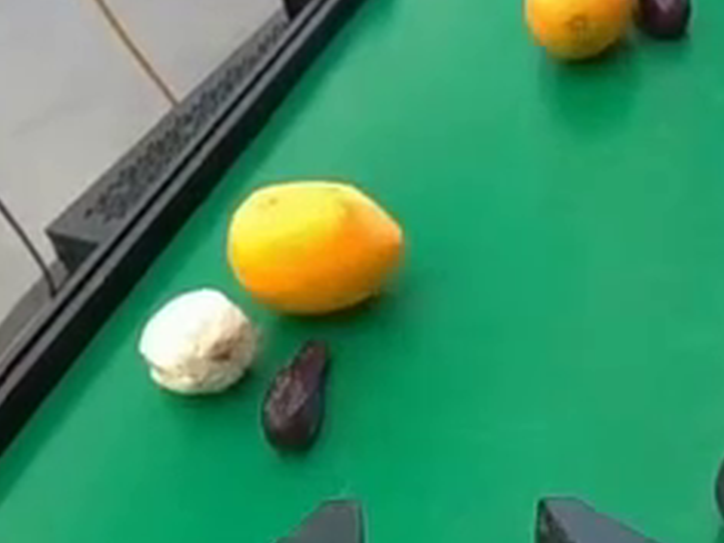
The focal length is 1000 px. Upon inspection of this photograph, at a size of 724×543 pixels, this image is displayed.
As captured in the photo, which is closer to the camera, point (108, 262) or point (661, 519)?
point (661, 519)

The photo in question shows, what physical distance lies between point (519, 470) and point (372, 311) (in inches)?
4.55

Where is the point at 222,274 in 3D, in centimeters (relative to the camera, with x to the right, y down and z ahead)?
(-6.9, 0.2, 49.3)

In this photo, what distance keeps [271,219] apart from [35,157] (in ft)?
7.227

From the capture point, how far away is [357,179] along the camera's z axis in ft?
1.734

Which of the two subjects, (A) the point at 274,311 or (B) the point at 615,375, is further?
(A) the point at 274,311

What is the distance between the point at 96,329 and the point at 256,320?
8.3cm

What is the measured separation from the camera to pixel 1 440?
0.433 meters

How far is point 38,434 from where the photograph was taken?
0.438 metres

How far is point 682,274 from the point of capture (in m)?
0.417

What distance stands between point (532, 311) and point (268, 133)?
22.9 centimetres

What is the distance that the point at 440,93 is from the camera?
0.573 m

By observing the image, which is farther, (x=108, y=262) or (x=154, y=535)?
(x=108, y=262)

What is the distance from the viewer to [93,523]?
0.390m

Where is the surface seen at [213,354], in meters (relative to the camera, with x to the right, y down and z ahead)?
(-0.061, 0.034, 0.407)

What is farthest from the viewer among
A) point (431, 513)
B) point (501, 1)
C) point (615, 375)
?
point (501, 1)

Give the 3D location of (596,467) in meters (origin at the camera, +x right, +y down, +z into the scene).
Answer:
(0.084, 0.071, 0.352)

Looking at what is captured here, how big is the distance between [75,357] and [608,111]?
0.292 m

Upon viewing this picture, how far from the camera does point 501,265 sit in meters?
0.449

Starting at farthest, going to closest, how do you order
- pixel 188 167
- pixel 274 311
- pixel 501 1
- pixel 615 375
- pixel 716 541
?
pixel 501 1
pixel 188 167
pixel 274 311
pixel 615 375
pixel 716 541

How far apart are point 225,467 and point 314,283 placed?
0.279 ft

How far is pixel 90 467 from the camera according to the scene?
413 millimetres

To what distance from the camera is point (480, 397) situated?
392 millimetres
